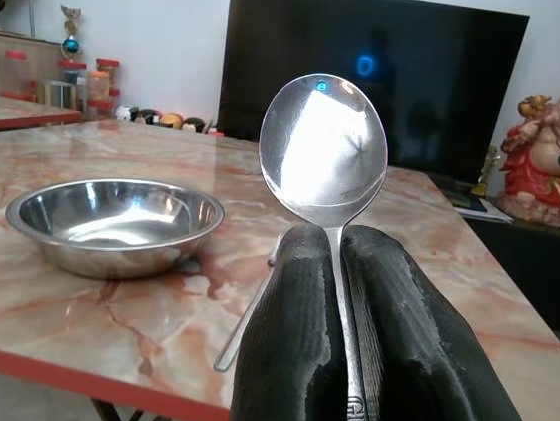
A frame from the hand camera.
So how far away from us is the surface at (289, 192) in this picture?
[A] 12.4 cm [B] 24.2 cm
A
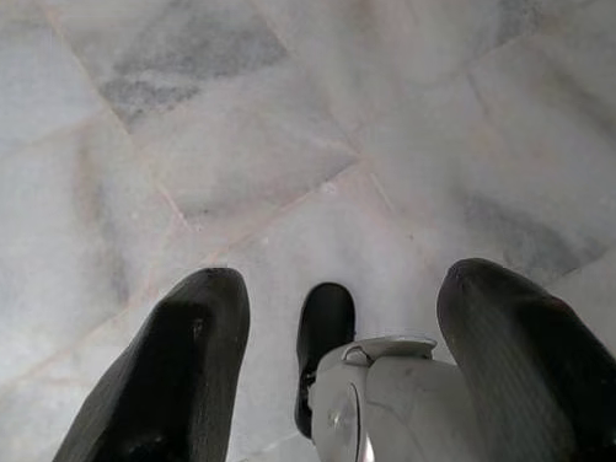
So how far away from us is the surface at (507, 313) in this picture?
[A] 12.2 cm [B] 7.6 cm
B
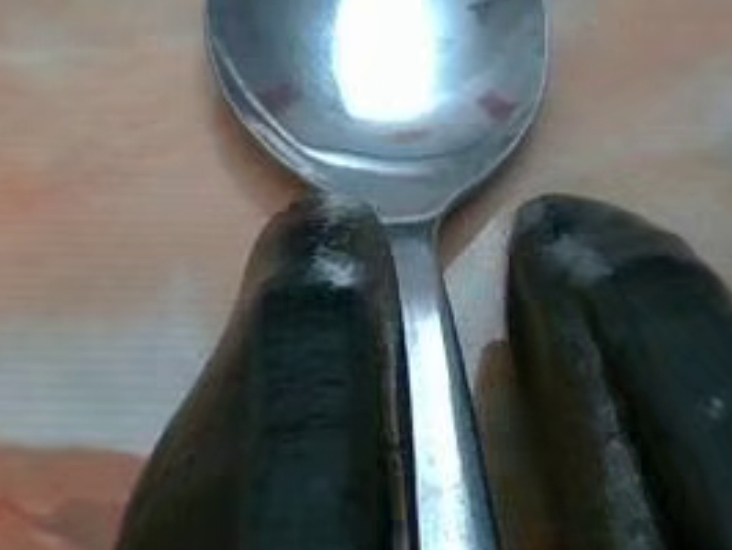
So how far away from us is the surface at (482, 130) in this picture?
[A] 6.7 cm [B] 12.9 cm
B
